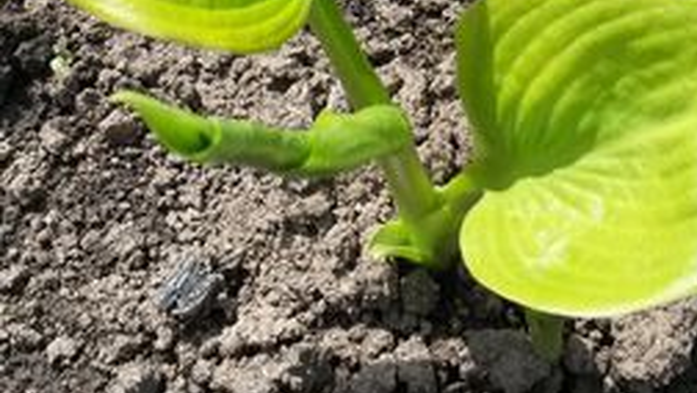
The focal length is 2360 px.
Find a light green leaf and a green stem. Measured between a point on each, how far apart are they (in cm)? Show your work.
Light green leaf: at (275, 142), depth ~ 61.2 cm
Green stem: at (372, 92), depth ~ 74.3 cm
Difference in the image plane ~ 2.4 cm
Depth difference = 74.3 - 61.2 = 13.1 cm
Distance = sqrt(difference in the image plane**2 + depth difference**2) = sqrt(2.4**2 + 13.1**2) = 13.3 cm
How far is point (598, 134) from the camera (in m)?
0.674
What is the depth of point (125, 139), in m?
0.845
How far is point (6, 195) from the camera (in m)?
0.837
